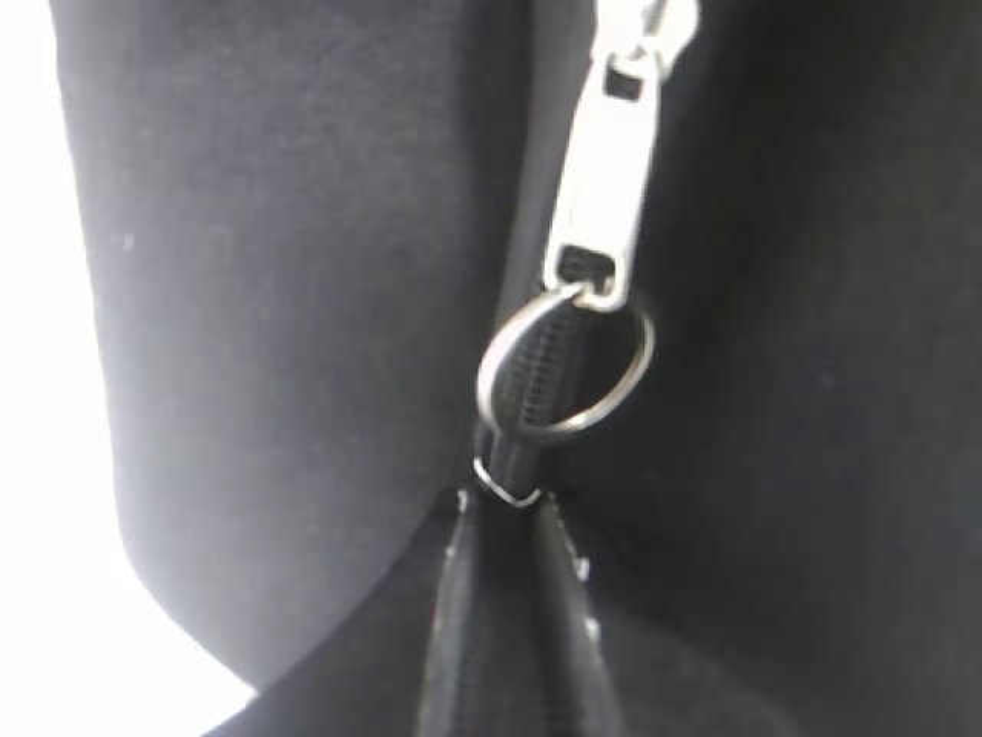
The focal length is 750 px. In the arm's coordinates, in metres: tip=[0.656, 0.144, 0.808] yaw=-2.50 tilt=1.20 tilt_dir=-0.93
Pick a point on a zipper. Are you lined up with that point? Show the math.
Zipper: at (528, 415)
Going straight down, the gripper lands at: (508, 566)
Offset right in the image ≈ 0.002 m
Offset up in the image ≈ 0.009 m
Image right, in the arm's axes = (cos(yaw), sin(yaw)) = (cos(-2.50), sin(-2.50)) = (-0.801, -0.598)
Image up, in the arm's axes = (-sin(yaw), cos(yaw)) = (0.598, -0.801)
Move = offset right × image right + offset up × image up = 0.002 × (-0.801, -0.598) + 0.009 × (0.598, -0.801) = (0.004, -0.008) m
New position = tip + move = (0.656, 0.144) + (0.004, -0.008) = (0.660, 0.136) m
Distance to move = √(0.004² + (-0.008)²) = 0.009 m
Lined up (within 0.02 m)? 0.009 < 0.02, so yes
